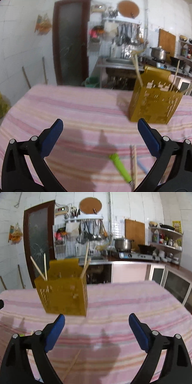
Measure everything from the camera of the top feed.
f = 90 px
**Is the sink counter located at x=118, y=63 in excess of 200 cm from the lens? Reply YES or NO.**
NO

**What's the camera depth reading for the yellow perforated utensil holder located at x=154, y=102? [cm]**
roughly 21.5 cm

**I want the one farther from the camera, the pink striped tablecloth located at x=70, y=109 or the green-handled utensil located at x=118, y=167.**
the pink striped tablecloth

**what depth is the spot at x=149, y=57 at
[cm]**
roughly 113.8 cm

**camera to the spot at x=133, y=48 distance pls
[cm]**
roughly 122.2 cm

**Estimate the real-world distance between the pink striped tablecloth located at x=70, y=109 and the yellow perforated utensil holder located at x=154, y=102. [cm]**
roughly 26.9 cm

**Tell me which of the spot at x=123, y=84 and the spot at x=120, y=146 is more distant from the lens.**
the spot at x=123, y=84

